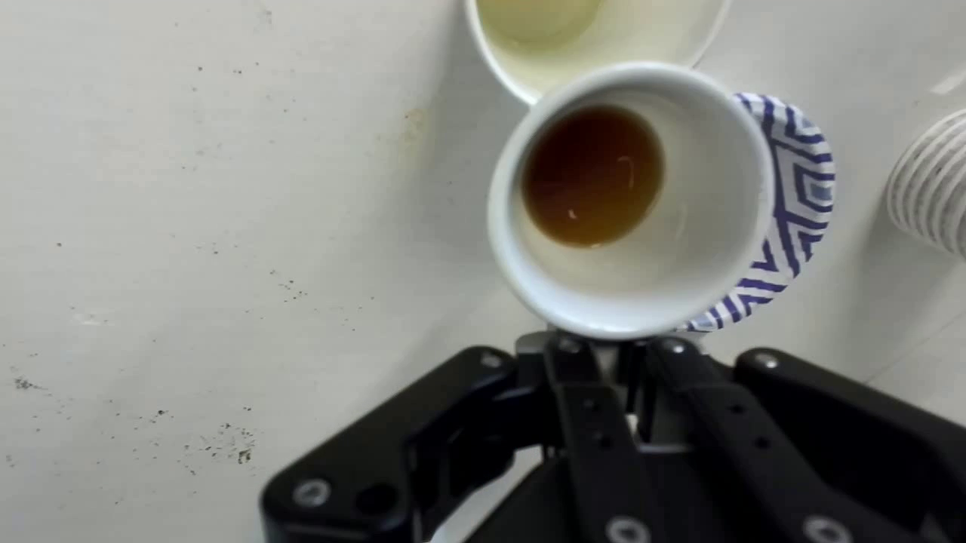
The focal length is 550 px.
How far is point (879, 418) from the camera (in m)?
0.10
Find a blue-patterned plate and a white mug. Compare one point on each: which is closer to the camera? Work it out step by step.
Blue-patterned plate: at (796, 140), depth ≈ 30.2 cm
White mug: at (619, 291), depth ≈ 15.0 cm
Comparison: 15.0 < 30.2
Answer: white mug
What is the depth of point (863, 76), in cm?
32.6
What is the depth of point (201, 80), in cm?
27.0
